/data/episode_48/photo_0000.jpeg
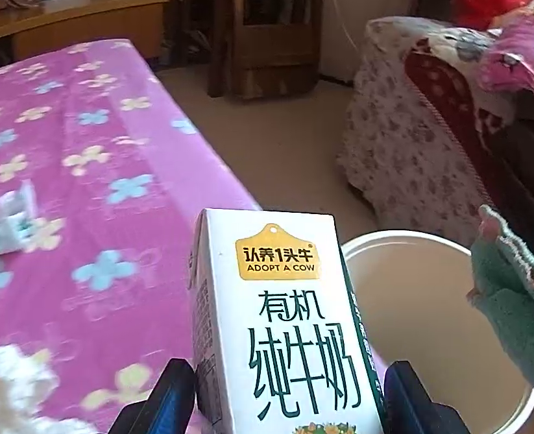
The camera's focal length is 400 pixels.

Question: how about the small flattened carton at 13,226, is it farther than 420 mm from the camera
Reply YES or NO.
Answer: NO

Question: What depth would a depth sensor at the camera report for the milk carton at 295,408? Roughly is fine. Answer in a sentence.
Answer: I'd say 90 mm.

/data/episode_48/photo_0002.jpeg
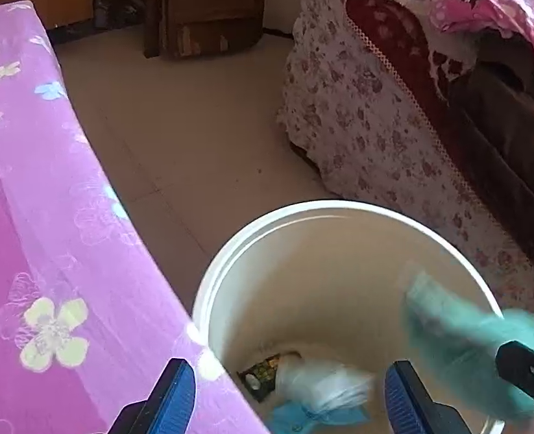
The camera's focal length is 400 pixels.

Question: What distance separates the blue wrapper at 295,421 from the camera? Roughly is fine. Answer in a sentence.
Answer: I'd estimate 436 mm.

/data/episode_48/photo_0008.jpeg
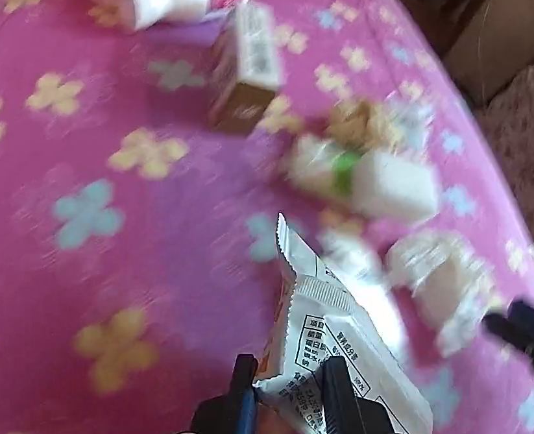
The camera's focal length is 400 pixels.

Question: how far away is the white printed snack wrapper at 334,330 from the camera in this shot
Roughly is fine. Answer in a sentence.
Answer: The depth is 128 mm.

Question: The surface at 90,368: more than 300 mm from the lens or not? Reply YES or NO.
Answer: NO

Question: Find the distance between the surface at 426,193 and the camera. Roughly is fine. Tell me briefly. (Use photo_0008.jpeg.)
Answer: Approximately 254 mm.

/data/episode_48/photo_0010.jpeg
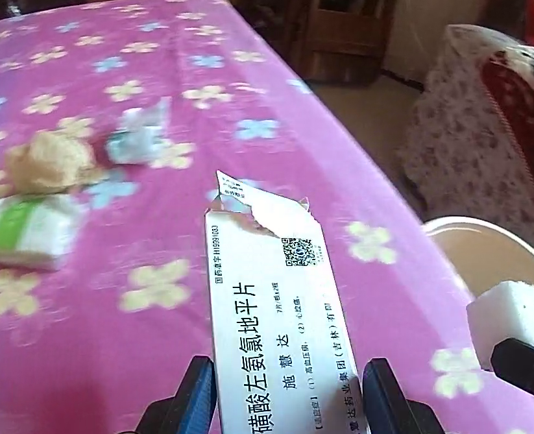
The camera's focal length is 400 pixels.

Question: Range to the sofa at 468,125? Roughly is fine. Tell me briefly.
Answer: Estimated at 798 mm.

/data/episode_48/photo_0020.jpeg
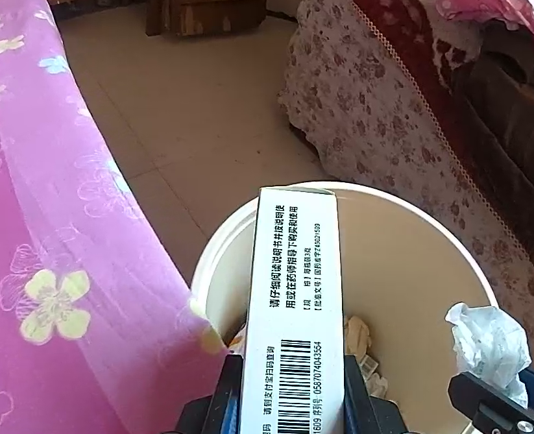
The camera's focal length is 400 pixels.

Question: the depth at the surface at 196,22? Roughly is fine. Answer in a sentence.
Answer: That's 1196 mm.

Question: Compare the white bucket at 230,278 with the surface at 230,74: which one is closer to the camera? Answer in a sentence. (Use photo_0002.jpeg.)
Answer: The closer one is the white bucket at 230,278.

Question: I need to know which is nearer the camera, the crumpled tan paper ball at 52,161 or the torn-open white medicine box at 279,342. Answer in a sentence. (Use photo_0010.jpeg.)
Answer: The torn-open white medicine box is the nearer one.

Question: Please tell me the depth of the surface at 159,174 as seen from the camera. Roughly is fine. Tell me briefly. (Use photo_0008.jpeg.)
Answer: Looks like 229 mm.

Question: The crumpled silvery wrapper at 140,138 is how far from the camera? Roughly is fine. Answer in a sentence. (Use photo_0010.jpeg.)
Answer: The crumpled silvery wrapper at 140,138 sits about 272 mm away.

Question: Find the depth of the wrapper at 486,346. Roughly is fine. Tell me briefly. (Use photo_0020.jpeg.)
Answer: 156 mm.

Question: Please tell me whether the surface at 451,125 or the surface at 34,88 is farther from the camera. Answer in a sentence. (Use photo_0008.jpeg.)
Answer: The surface at 451,125 is the farther one.

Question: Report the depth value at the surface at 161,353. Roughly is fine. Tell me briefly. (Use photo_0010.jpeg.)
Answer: About 189 mm from the camera.

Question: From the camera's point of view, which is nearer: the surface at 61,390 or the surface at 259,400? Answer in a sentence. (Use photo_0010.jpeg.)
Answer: The surface at 259,400 is nearer.

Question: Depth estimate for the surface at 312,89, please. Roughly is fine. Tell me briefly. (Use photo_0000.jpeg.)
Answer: 1573 mm, roughly.

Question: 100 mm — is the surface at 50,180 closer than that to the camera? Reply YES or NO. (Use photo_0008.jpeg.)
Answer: NO

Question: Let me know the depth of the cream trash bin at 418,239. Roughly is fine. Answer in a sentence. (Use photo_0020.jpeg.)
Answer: Its depth is about 367 mm.

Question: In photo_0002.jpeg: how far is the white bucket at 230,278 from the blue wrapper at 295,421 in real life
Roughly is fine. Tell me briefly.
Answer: 235 mm or so.

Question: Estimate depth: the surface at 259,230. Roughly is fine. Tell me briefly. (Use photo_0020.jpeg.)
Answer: Looks like 125 mm.

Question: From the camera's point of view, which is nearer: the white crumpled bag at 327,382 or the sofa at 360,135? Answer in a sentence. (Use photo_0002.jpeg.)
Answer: The white crumpled bag is closer.

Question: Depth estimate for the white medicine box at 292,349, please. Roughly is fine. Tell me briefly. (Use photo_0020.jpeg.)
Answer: Depth: 101 mm.

